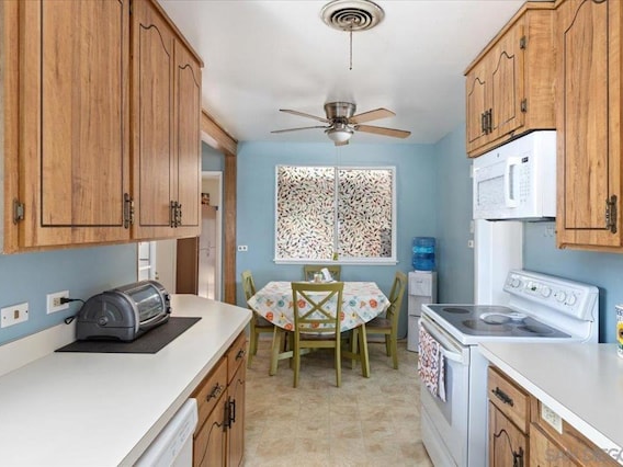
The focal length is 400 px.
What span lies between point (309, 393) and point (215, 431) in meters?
1.86

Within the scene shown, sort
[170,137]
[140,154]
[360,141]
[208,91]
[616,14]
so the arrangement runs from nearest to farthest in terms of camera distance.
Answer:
[616,14]
[140,154]
[170,137]
[208,91]
[360,141]

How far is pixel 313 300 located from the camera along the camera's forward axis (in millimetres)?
3551

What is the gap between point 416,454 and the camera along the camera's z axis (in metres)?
2.50

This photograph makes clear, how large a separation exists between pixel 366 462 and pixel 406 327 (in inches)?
109

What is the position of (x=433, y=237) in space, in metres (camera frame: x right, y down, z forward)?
(1.56, 0.05, 5.04)

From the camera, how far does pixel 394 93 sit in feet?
10.3

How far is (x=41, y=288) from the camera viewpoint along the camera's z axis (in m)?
1.61

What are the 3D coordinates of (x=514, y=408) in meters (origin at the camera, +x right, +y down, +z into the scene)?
(0.77, 0.66, 1.48)

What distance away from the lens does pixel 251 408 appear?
315cm

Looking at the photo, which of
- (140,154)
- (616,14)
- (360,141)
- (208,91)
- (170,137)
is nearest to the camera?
(616,14)

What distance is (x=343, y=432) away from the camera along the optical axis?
278 centimetres

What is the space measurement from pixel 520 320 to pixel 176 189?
78.7 inches

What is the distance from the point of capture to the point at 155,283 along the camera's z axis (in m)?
2.22

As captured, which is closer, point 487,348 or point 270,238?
point 487,348

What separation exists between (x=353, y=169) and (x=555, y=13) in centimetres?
336

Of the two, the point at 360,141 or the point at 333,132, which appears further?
the point at 360,141

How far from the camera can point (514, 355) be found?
1595mm

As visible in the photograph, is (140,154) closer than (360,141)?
Yes

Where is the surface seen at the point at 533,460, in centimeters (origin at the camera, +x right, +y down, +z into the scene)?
(77, 79, 136)

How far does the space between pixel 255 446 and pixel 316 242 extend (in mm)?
2832

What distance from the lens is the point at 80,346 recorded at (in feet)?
5.63

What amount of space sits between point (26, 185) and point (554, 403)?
1.61 metres
